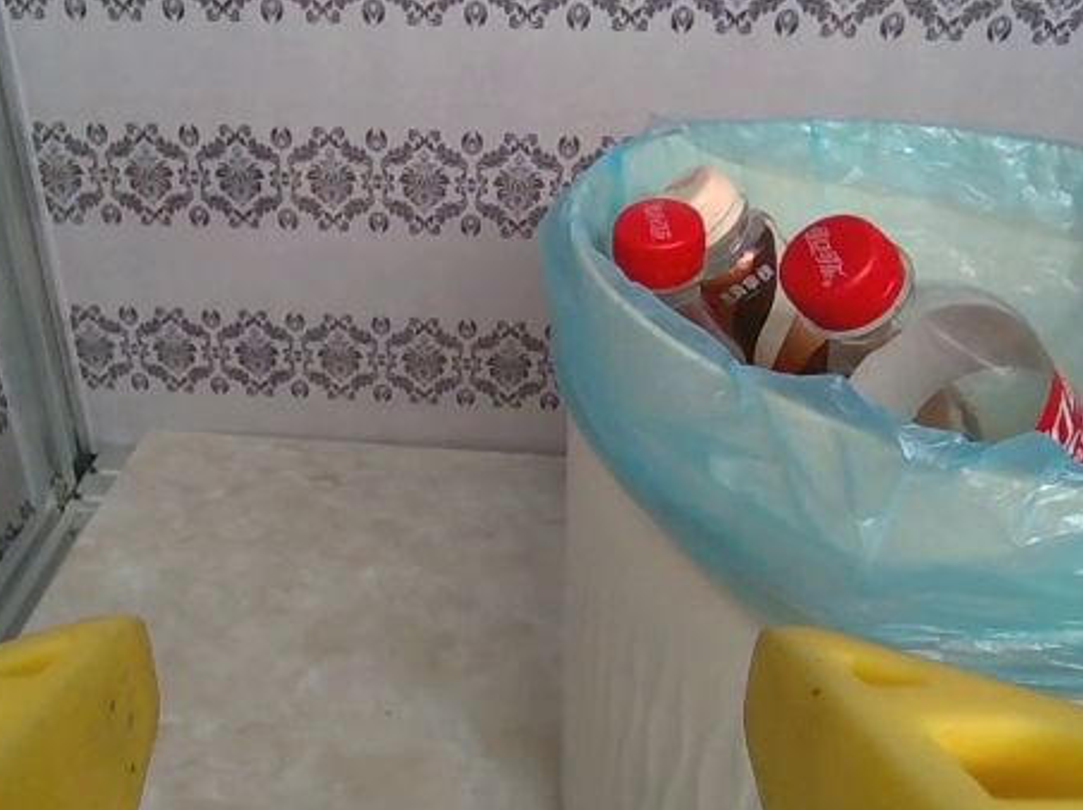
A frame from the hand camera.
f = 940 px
If the photo were rotated 360 degrees, which side would the red cap at column 840, row 268 end up on, left or right?
right

Poking the bag at column 1026, row 567 so it moves away from the image's vertical centre line: left or right side?
left

